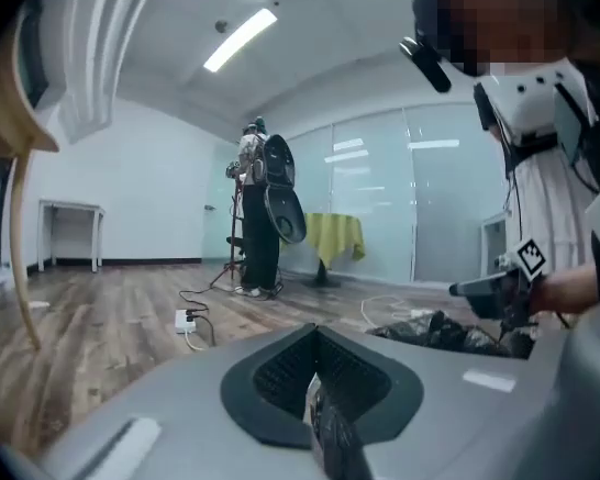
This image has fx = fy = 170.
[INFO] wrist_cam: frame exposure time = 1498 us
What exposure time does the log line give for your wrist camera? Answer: The log line gives an exposure time of 1498 us.
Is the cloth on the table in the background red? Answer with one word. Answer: No
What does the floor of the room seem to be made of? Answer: The floor seems to be made of wood or wood-look planks.
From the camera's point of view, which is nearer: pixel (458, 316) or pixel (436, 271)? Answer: pixel (458, 316)
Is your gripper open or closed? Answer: Partly open
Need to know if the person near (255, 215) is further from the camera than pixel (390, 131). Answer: no
